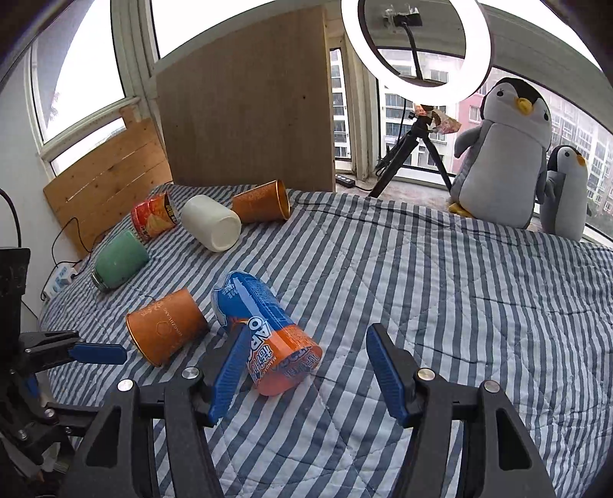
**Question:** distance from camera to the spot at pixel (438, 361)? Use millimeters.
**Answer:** 196 mm

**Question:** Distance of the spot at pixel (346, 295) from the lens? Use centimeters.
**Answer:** 27.2 cm

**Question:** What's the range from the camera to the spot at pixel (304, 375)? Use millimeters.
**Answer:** 207 mm

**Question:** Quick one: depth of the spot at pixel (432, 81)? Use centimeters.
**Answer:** 22.4 cm

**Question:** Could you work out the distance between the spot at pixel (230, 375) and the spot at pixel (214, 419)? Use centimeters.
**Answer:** 2.4 cm

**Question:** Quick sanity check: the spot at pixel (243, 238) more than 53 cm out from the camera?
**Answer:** No

